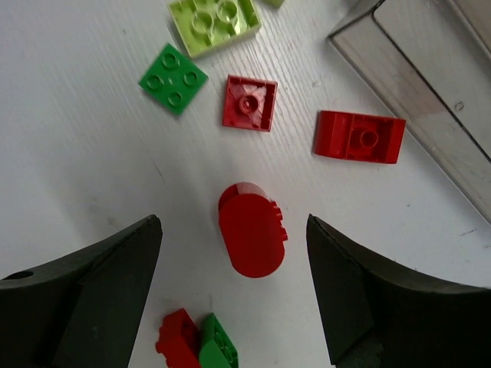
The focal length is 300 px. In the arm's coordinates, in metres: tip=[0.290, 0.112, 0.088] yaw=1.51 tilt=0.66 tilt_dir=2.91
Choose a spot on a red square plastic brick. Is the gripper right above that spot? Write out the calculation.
Red square plastic brick: pixel (249, 100)
Spot straight below the gripper: (225, 190)
Error right in the image: about 0.016 m
Error up in the image: about 0.061 m
Image right, in the arm's axes = (cos(yaw), sin(yaw)) = (cos(1.51), sin(1.51)) = (0.061, 0.998)
Image up, in the arm's axes = (-sin(yaw), cos(yaw)) = (-0.998, 0.061)
Move = error right * image right + error up * image up = 0.016 * (0.061, 0.998) + 0.061 * (-0.998, 0.061) = (-0.060, 0.020) m
New position = tip + move = (0.290, 0.112) + (-0.060, 0.020) = (0.230, 0.132) m
Distance to move = sqrt((-0.060)^2 + 0.020^2) = 0.063 m
Lined up (within 0.02 m)? 0.063 >= 0.02, so no
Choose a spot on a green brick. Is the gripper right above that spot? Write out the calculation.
Green brick: pixel (173, 80)
Spot straight below the gripper: (225, 190)
Error right in the image: about -0.031 m
Error up in the image: about 0.072 m
Image right, in the arm's axes = (cos(yaw), sin(yaw)) = (cos(1.51), sin(1.51)) = (0.061, 0.998)
Image up, in the arm's axes = (-sin(yaw), cos(yaw)) = (-0.998, 0.061)
Move = error right * image right + error up * image up = -0.031 * (0.061, 0.998) + 0.072 * (-0.998, 0.061) = (-0.074, -0.027) m
New position = tip + move = (0.290, 0.112) + (-0.074, -0.027) = (0.216, 0.085) m
Distance to move = sqrt((-0.074)^2 + (-0.027)^2) = 0.079 m
Lined up (within 0.02 m)? 0.079 >= 0.02, so no
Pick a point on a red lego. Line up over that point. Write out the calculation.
Red lego: pixel (347, 136)
Spot straight below the gripper: (225, 190)
Error right in the image: about 0.083 m
Error up in the image: about 0.038 m
Image right, in the arm's axes = (cos(yaw), sin(yaw)) = (cos(1.51), sin(1.51)) = (0.061, 0.998)
Image up, in the arm's axes = (-sin(yaw), cos(yaw)) = (-0.998, 0.061)
Move = error right * image right + error up * image up = 0.083 * (0.061, 0.998) + 0.038 * (-0.998, 0.061) = (-0.033, 0.085) m
New position = tip + move = (0.290, 0.112) + (-0.033, 0.085) = (0.257, 0.197) m
Distance to move = sqrt((-0.033)^2 + 0.085^2) = 0.091 m
Lined up to begin with (within 0.02 m)? 0.091 >= 0.02, so no
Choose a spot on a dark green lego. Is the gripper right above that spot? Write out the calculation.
Dark green lego: pixel (217, 353)
Spot straight below the gripper: (225, 190)
Error right in the image: about -0.008 m
Error up in the image: about -0.123 m
Image right, in the arm's axes = (cos(yaw), sin(yaw)) = (cos(1.51), sin(1.51)) = (0.061, 0.998)
Image up, in the arm's axes = (-sin(yaw), cos(yaw)) = (-0.998, 0.061)
Move = error right * image right + error up * image up = -0.008 * (0.061, 0.998) + (-0.123) * (-0.998, 0.061) = (0.122, -0.015) m
New position = tip + move = (0.290, 0.112) + (0.122, -0.015) = (0.412, 0.097) m
Distance to move = sqrt(0.122^2 + (-0.015)^2) = 0.123 m
Lined up (within 0.02 m)? 0.123 >= 0.02, so no
